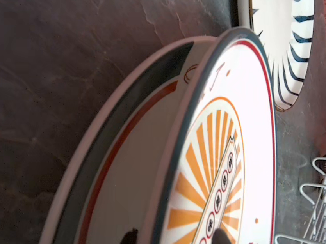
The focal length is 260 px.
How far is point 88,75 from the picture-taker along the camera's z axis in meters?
0.113

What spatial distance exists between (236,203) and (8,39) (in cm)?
15.7

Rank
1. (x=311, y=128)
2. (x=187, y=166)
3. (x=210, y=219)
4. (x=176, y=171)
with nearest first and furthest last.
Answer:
(x=176, y=171), (x=187, y=166), (x=210, y=219), (x=311, y=128)

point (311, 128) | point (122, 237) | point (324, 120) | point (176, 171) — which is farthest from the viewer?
point (324, 120)

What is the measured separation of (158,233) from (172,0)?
12.2cm

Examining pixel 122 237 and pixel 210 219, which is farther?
pixel 210 219

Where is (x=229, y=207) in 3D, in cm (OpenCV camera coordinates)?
(4.2, 4.9, 16.7)

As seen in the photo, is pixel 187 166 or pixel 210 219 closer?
pixel 187 166

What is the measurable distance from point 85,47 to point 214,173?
0.286 ft

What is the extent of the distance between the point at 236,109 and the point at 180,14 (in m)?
0.065

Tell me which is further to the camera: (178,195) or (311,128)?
(311,128)

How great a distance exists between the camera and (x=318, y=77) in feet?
1.501

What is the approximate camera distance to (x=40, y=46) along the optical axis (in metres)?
0.097

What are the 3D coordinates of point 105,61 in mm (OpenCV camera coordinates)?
(-26, -26, 119)

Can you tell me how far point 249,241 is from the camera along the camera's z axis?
0.206m

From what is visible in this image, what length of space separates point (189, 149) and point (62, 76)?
0.059 m

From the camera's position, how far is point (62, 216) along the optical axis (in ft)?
0.263

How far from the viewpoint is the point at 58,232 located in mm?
79

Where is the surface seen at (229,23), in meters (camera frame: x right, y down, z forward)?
(0.053, -0.073, 0.200)

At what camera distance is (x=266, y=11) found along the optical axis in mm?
232

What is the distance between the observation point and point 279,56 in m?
0.271

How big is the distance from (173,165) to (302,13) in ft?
1.074

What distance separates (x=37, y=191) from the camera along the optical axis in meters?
0.104
